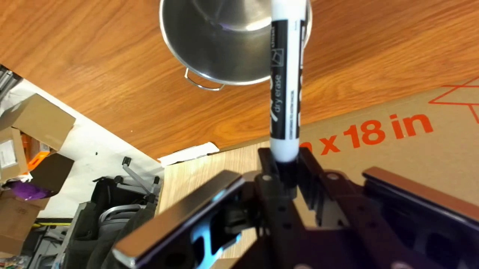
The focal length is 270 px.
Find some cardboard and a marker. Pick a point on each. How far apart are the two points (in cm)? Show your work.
Cardboard: at (35, 117), depth ≈ 123.0 cm
Marker: at (288, 143), depth ≈ 15.7 cm
Offset across the image ≈ 94.2 cm
Depth offset = 123.0 - 15.7 = 107.3 cm
Distance = sqrt(offset across the image^2 + depth offset^2) = sqrt(94.2^2 + 107.3^2) = 142.8 cm
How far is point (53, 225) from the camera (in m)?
3.236
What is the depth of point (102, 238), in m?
1.647
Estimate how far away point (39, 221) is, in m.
3.144
